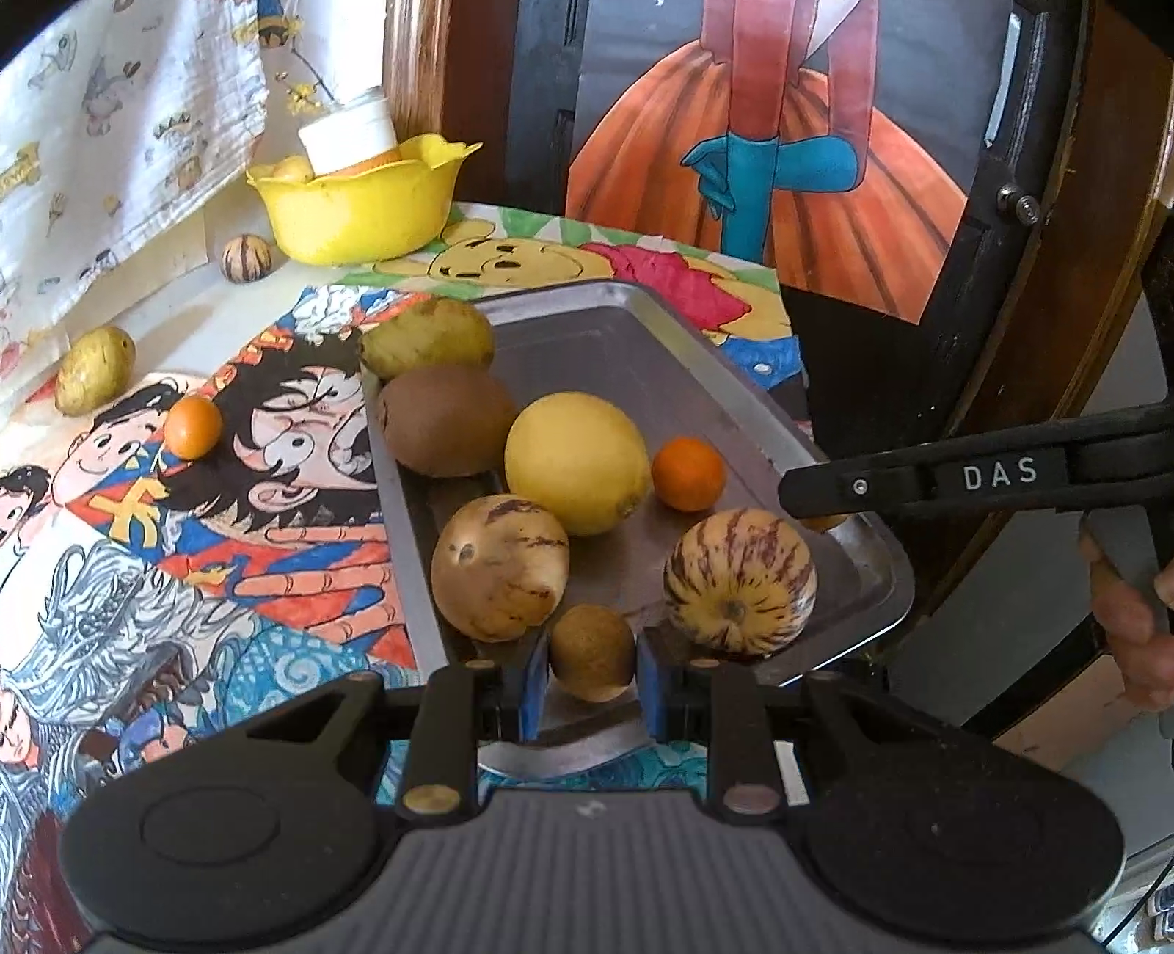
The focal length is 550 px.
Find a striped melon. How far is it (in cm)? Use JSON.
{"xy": [739, 574], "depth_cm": 16.5}
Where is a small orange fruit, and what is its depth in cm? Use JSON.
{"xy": [687, 468], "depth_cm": 22.9}
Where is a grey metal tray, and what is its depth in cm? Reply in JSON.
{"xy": [609, 339], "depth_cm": 34.1}
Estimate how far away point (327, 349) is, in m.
0.321
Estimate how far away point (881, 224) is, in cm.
65.3
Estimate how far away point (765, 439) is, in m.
0.274
